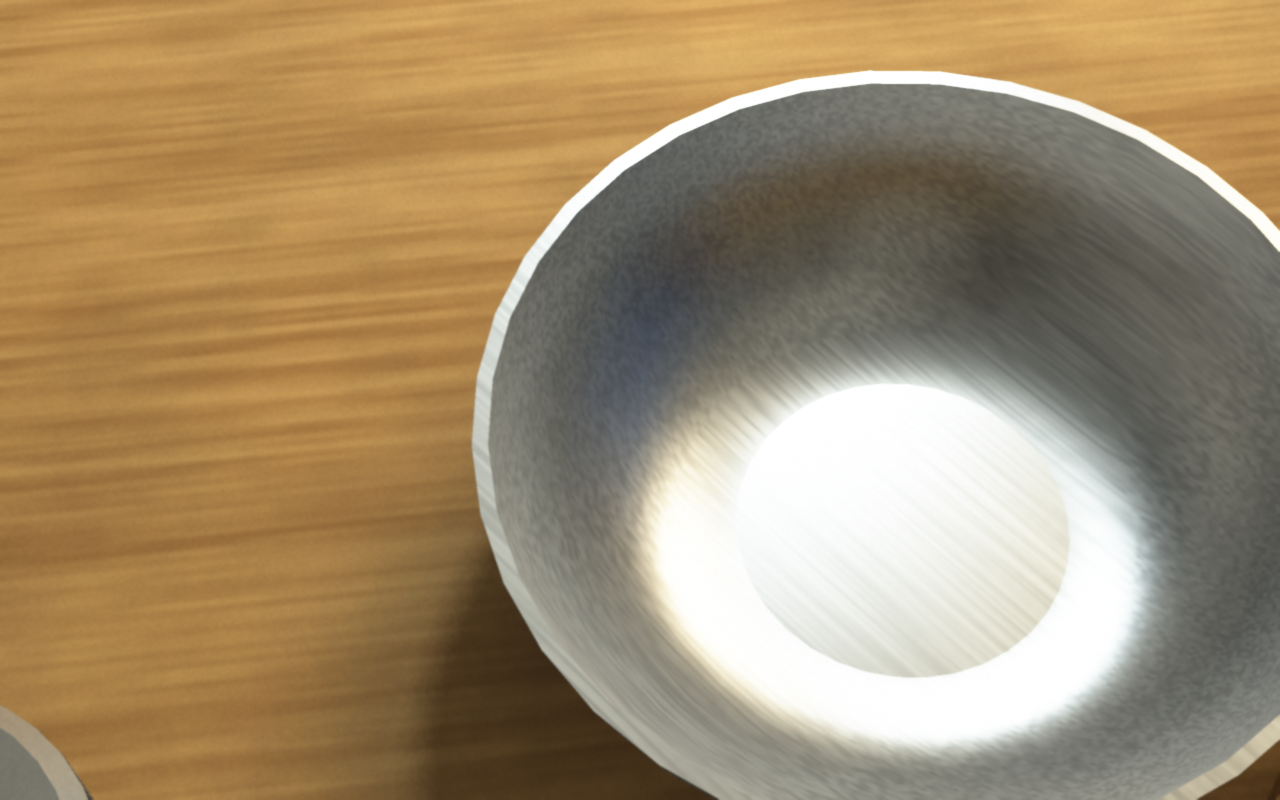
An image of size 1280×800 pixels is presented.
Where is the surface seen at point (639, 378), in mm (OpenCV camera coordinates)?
(0, -4, 412)

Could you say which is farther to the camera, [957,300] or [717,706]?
[957,300]

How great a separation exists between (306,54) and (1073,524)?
21.5 cm

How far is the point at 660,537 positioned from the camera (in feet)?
1.31

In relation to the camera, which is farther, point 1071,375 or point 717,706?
point 1071,375

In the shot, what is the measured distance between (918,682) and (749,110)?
12.2 cm

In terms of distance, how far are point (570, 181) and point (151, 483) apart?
0.387 ft

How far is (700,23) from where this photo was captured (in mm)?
483

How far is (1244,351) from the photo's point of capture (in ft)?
1.31

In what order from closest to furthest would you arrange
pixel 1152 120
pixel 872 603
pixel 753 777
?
pixel 753 777
pixel 872 603
pixel 1152 120

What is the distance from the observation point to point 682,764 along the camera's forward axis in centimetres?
33.3

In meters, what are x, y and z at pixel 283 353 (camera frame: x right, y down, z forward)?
(-0.078, -0.010, 0.434)

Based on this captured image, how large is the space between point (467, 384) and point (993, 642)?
12.5 centimetres

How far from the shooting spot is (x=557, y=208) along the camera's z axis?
45.4 cm

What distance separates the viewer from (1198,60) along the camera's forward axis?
475 mm

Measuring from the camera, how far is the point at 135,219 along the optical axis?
0.45 meters

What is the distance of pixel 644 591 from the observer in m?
0.39

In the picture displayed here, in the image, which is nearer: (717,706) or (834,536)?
(717,706)

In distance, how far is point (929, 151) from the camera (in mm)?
422

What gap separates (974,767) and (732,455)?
8.4 centimetres

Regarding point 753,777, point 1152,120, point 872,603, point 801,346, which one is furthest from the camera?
point 1152,120

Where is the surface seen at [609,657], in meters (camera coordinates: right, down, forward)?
(-0.006, 0.048, 0.369)

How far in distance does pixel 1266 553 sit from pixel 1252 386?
0.118ft
